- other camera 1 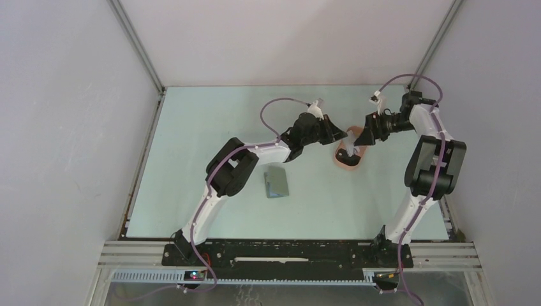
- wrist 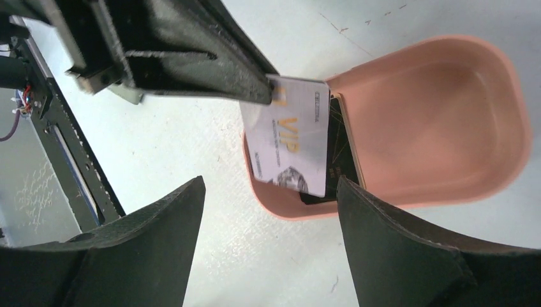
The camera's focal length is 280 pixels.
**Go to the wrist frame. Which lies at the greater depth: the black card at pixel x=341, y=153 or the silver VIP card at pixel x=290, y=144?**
The black card.

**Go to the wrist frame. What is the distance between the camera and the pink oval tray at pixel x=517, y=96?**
5.7 inches.

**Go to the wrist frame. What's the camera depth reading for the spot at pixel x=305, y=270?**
10.5 inches.

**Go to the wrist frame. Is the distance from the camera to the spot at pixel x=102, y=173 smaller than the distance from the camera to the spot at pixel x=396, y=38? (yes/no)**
No.

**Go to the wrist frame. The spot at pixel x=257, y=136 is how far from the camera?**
6.8 inches.

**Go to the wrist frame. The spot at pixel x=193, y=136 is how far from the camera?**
13.3 inches.

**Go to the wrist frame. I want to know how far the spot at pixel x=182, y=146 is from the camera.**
13.7 inches.

